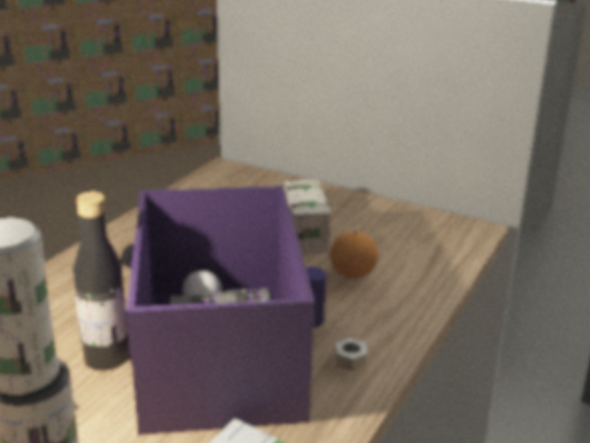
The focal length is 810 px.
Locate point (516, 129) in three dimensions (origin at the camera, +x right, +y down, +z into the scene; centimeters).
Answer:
(37.7, -15.6, 136.9)

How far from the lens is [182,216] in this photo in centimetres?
113.9

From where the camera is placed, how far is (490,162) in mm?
1416

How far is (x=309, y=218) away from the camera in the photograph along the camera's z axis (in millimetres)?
1284

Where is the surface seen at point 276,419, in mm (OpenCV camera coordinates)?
(-21, 231, 950)

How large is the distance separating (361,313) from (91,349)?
38.0 cm

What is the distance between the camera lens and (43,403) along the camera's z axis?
650mm

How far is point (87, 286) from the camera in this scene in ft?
3.217

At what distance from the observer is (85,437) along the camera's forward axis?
3.054 ft

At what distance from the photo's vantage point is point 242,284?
1.203 metres

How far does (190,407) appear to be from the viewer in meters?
0.926

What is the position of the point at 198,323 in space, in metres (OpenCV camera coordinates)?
(-0.104, 0.110, 0.875)

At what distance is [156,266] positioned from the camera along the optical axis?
3.843 feet
